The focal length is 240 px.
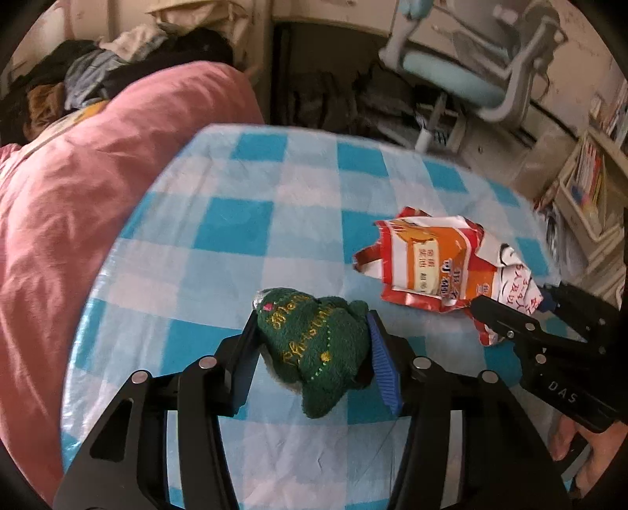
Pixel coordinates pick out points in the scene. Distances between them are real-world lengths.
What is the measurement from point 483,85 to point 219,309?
676 mm

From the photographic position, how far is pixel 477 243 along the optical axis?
5.20 inches

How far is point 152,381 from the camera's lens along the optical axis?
0.197 ft

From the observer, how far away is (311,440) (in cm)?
10.2

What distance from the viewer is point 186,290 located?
0.141m

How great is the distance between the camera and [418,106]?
1029 mm

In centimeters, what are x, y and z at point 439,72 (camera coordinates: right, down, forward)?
(30.2, -43.8, 39.4)

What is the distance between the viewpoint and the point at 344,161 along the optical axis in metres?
0.241

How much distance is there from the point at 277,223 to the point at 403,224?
3.62 inches

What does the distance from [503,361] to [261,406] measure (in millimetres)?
182

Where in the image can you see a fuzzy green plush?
(314, 349)

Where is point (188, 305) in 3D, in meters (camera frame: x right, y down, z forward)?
(-0.078, 0.031, 0.136)

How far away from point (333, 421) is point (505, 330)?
0.368 feet

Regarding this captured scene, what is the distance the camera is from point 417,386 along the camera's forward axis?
0.065 metres

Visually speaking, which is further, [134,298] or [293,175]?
[293,175]

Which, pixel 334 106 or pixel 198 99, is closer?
pixel 198 99

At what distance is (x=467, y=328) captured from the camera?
0.150 m

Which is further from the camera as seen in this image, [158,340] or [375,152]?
[375,152]
